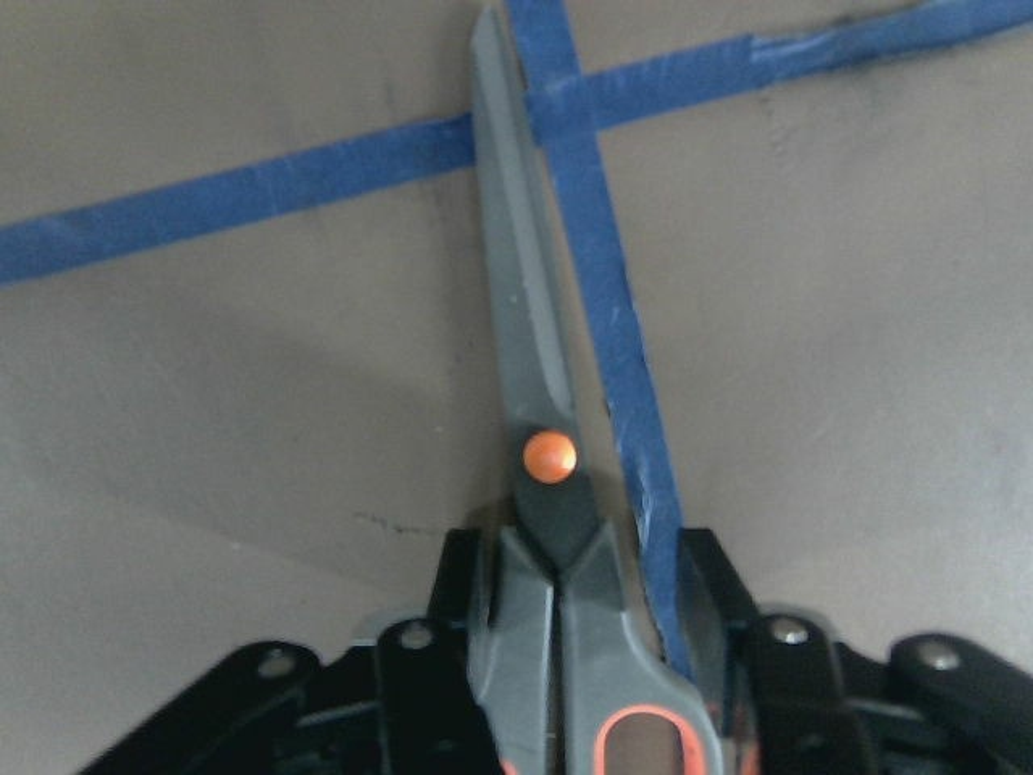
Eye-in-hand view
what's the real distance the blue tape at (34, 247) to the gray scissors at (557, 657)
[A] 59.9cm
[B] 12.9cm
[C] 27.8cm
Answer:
[B]
